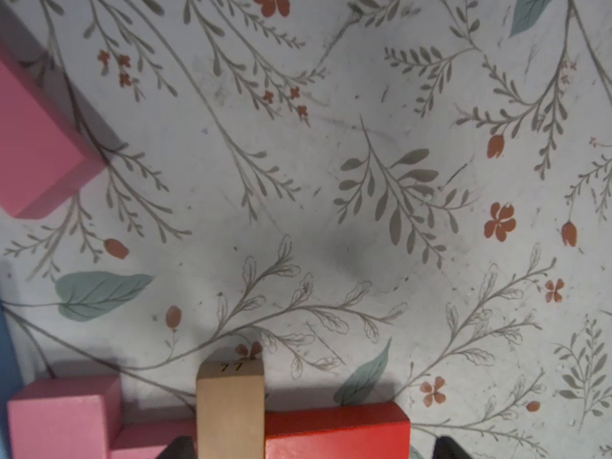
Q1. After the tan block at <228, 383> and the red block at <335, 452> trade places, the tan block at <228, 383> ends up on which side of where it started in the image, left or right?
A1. Right

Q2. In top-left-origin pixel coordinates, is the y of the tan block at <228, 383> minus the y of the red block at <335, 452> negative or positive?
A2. Negative

